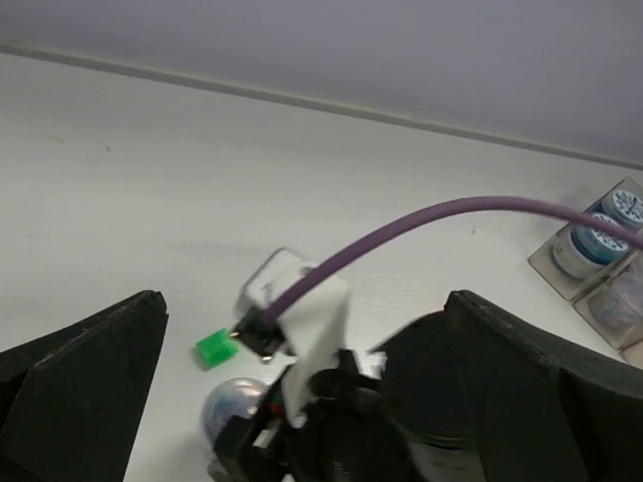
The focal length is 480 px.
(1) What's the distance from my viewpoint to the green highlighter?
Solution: about 42.9 centimeters
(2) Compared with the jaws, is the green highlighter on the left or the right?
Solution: left
